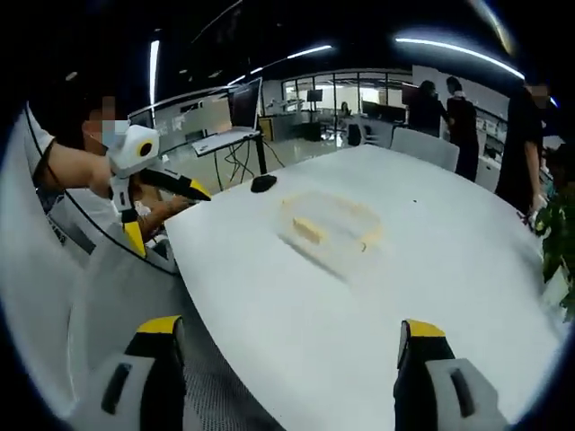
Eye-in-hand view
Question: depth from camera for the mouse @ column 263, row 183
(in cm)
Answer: 59 cm

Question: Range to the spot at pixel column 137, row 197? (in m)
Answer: 0.25 m

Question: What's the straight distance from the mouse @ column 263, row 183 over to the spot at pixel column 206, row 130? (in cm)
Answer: 558 cm

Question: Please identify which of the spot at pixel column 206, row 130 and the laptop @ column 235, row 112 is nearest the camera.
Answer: the laptop @ column 235, row 112

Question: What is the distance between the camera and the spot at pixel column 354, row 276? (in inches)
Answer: 12 in

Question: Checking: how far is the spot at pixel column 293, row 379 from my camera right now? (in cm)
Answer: 18 cm

